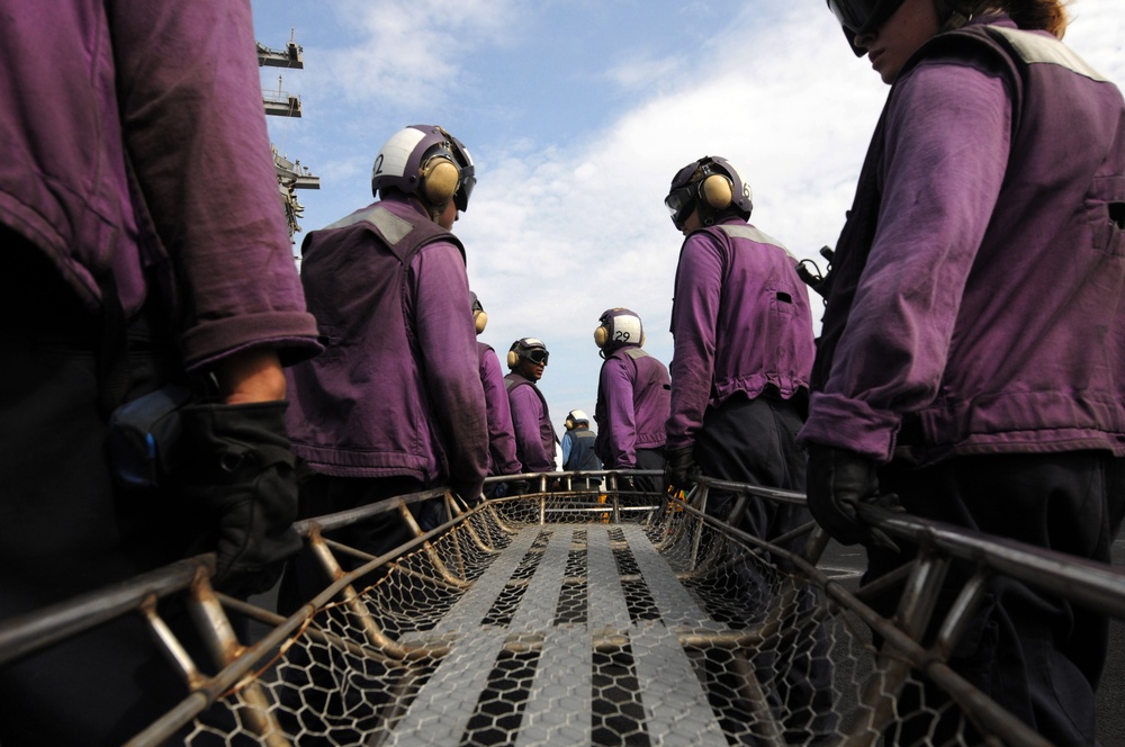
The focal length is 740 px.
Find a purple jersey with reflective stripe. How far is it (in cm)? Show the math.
Position in the image: (735, 323)
Edges: (690, 444), (755, 228)
Apparent size = sqrt((755 - 690)^2 + (444 - 228)^2) = 226 px
Real size: about 64.3 cm
Distance from the camera = focal length * real size / apparent size = 740 * 64.3 / 226 = 210.5 cm
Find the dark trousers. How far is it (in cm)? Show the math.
Position in the image: (755, 459)
Edges: (741, 395), (772, 538)
Apparent size = sqrt((772 - 741)^2 + (538 - 395)^2) = 146 px
Real size: about 39.8 cm
Distance from the camera = focal length * real size / apparent size = 740 * 39.8 / 146 = 201.7 cm
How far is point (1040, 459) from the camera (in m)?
1.00
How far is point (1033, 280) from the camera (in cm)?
102.6
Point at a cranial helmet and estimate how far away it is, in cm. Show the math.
Position in the image: (425, 167)
Edges: (375, 156), (476, 179)
Apparent size = sqrt((476 - 375)^2 + (179 - 156)^2) = 104 px
Real size: about 27.7 cm
Distance from the camera = focal length * real size / apparent size = 740 * 27.7 / 104 = 197.1 cm
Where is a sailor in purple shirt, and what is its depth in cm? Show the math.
Position in the image: (390, 351)
Edges: (299, 604), (421, 125)
Apparent size = sqrt((421 - 299)^2 + (604 - 125)^2) = 494 px
Real size: about 117.1 cm
Distance from the camera = focal length * real size / apparent size = 740 * 117.1 / 494 = 175.4 cm
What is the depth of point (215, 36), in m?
0.91
